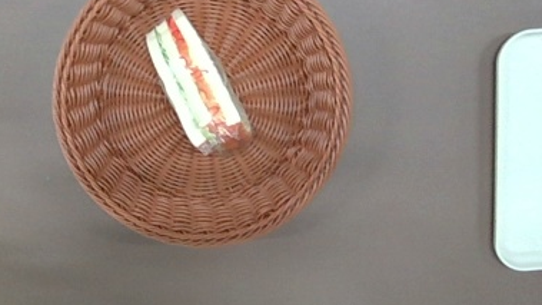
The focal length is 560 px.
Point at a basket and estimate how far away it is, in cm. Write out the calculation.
Pixel: (273, 37)
Endpoints: (53, 97), (351, 97)
Apparent size = 351 − 53 = 298 px
Physical size ≈ 29.1 cm
Depth = focal length × physical size ÷ apparent size = 560 × 29.1 ÷ 298 = 54.7 cm
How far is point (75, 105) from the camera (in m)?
0.562
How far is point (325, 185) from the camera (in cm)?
61.2
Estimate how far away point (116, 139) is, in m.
0.598
